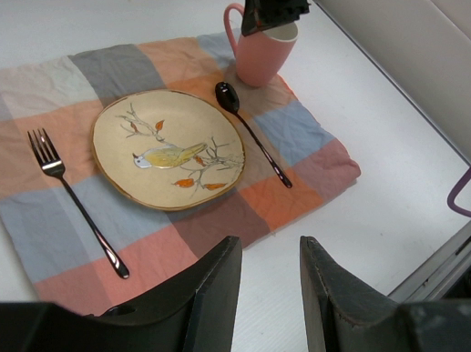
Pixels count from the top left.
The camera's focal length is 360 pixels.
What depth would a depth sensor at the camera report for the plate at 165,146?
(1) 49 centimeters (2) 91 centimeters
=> (1) 49 centimeters
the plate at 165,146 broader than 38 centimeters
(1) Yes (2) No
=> (2) No
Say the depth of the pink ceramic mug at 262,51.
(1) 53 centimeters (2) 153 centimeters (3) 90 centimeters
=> (1) 53 centimeters
